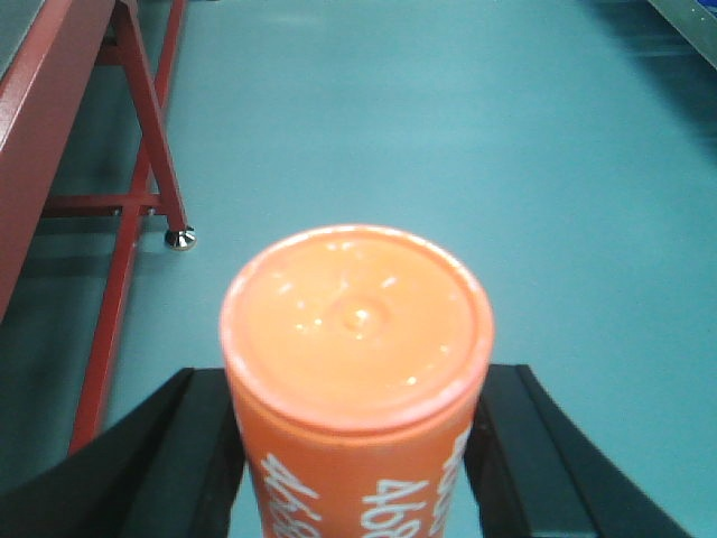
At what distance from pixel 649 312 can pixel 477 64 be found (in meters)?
1.131

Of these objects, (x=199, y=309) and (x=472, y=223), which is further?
(x=472, y=223)

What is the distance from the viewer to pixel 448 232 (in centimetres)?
154.6

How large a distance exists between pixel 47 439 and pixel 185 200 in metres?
0.692

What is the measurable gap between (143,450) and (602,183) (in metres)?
1.841

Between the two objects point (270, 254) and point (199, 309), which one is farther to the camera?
point (199, 309)

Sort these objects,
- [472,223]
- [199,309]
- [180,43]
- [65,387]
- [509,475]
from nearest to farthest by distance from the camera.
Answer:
[509,475], [65,387], [199,309], [472,223], [180,43]

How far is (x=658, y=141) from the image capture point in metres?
1.880

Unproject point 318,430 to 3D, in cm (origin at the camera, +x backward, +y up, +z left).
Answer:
(-9.7, -3.3, 0.5)

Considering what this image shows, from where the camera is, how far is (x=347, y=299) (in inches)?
4.60

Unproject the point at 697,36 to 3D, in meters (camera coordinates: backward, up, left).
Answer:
(-1.744, 0.654, -1.108)

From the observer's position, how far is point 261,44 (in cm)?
208.9

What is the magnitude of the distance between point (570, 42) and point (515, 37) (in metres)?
0.227

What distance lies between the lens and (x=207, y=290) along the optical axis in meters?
1.363

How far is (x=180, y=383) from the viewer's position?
13.4 cm

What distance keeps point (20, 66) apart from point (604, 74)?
2083mm

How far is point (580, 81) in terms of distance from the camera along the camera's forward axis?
82.02 inches

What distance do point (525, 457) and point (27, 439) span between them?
126.0cm

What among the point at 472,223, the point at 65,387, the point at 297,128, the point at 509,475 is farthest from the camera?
the point at 297,128

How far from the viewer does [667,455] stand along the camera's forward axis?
1.188m

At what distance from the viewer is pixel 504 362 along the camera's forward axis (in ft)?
4.285

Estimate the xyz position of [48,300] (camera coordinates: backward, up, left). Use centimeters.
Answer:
(-132.4, -13.5, 70.5)

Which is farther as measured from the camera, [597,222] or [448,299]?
[597,222]
